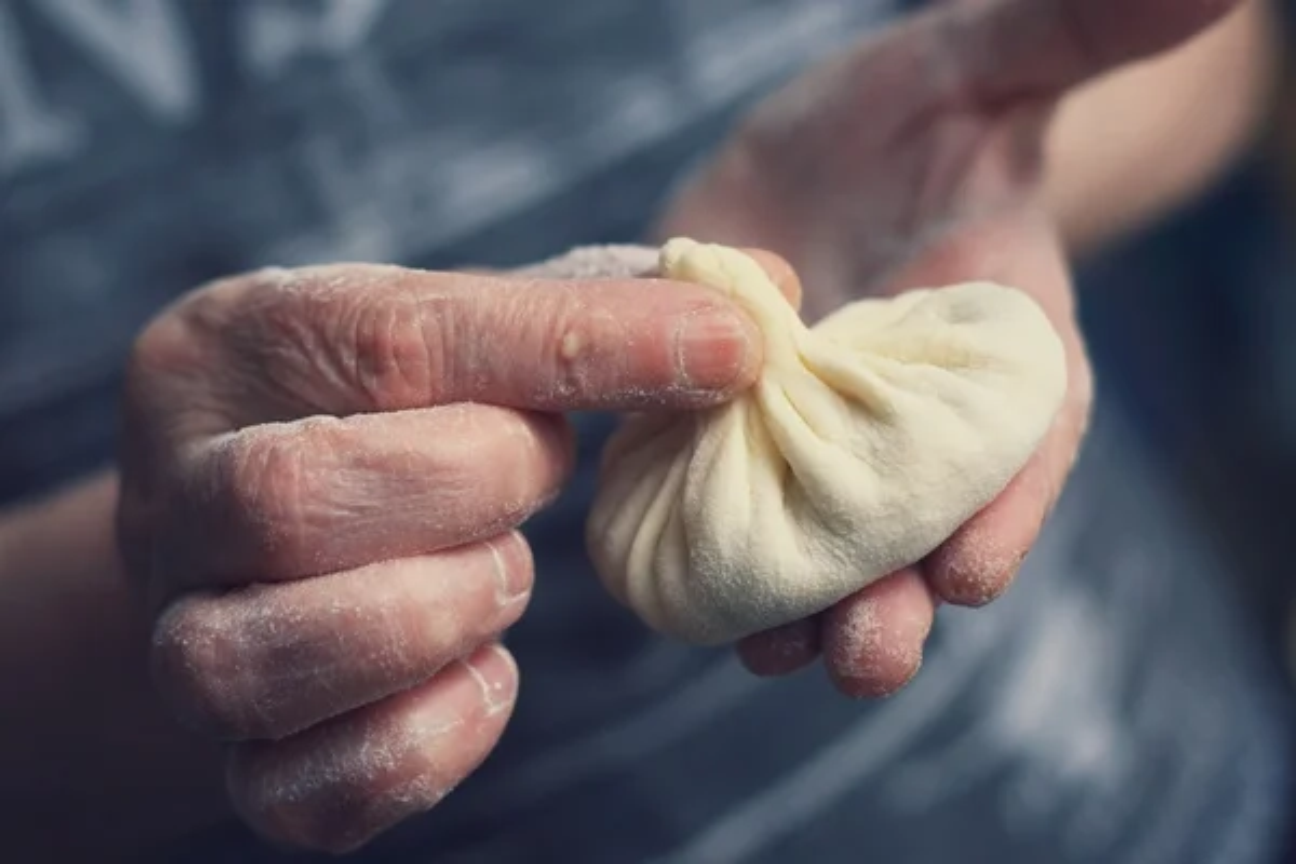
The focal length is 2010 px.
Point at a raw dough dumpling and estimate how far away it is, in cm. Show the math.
Pixel: (821, 452)
Endpoints: (601, 577), (1050, 327)
Apparent size = √((1050 - 601)² + (577 - 327)²) = 514 px
Physical size ≈ 7.4 cm
Depth = focal length · physical size / apparent size = 2010 · 7.4 / 514 = 28.9 cm
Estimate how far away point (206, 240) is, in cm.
37.7
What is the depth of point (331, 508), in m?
0.27
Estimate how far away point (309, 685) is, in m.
0.27
